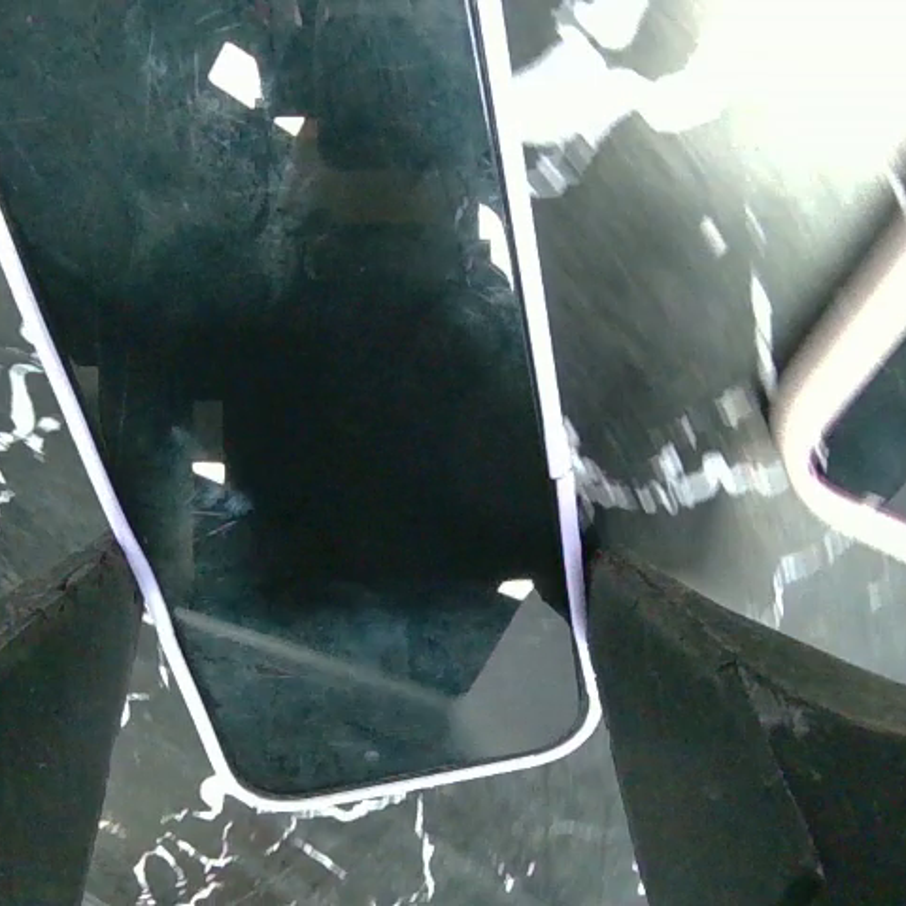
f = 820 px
Query: How far laterally do the gripper fingers have to travel to be aligned with the phone at pixel (242, 161) in mm? No need to be exact. Reply in plain English.
Result: For the fingers to line up with the phone at pixel (242, 161), the hand should shift 16 mm to the left.
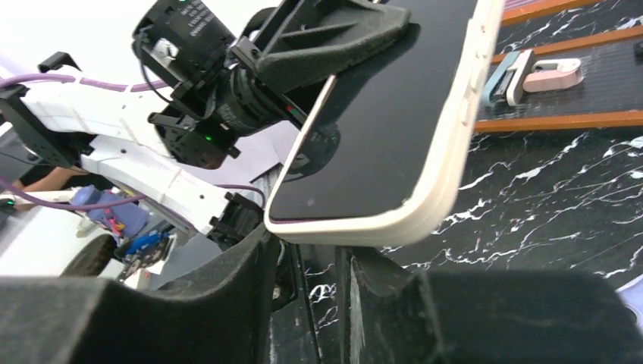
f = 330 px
Query: How far laterally do the gripper fingers have to travel to be aligned with the case at pixel (365, 192) in mm? No need to be exact. Reply in plain English.
Result: For the fingers to line up with the case at pixel (365, 192), the hand should shift 19 mm to the right.
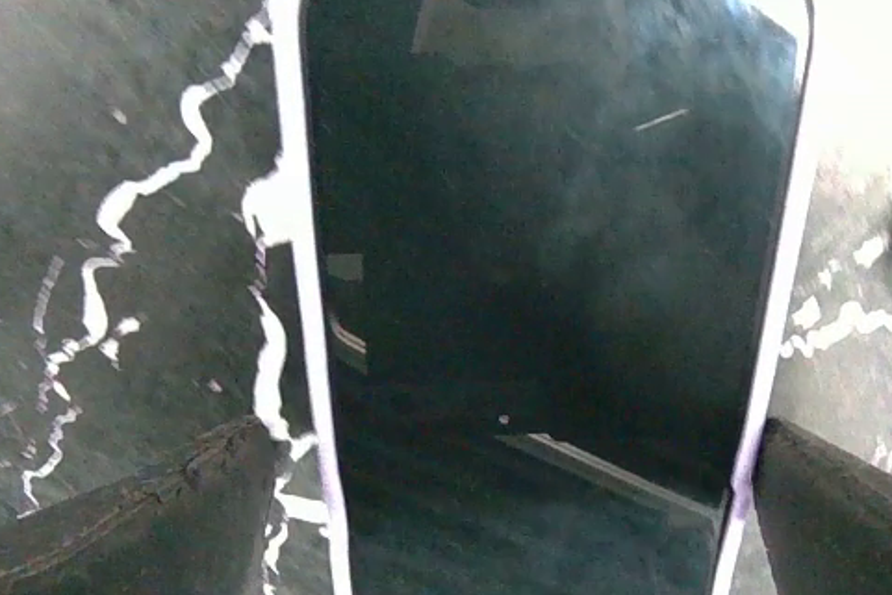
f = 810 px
Query: How far laterally do the gripper fingers have to travel to be aligned with the phone at pixel (544, 52) in mm? No need to be exact. Reply in plain English.
Result: For the fingers to line up with the phone at pixel (544, 52), the hand should shift 5 mm to the right.
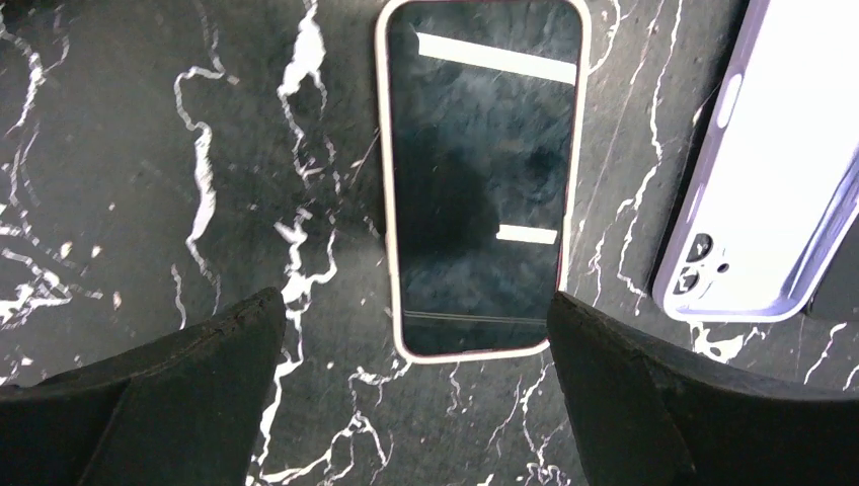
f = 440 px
Query: How far laterally do the gripper fingers have to travel to be aligned with the phone at pixel (481, 61) in mm? No need to be exact. Reply in plain English.
Result: For the fingers to line up with the phone at pixel (481, 61), the hand should shift 23 mm to the right.
